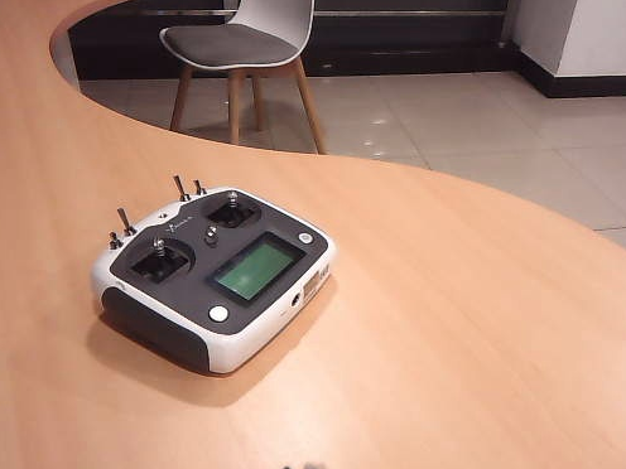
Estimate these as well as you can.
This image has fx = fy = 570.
**Question:** Range to point (521, 15)? Report lengths in feet. A rough figure will do.
**Answer:** 11 ft.

**Question:** What is the distance between the camera and point (438, 68)? Report lengths in feet. A rough figure will do.
**Answer:** 11 ft.

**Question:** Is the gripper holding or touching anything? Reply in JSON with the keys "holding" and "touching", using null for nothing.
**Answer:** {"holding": null, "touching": null}

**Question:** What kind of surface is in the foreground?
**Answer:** A curved, light wood-look tabletop

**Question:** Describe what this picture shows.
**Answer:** A white and dark grey radio controller with two sticks and a small screen sits on a curved wood-look table, with a chair on a tiled floor behind it.

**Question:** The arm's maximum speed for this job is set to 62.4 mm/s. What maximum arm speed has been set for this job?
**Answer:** The maximum arm speed is set to 62.4 mm/s.

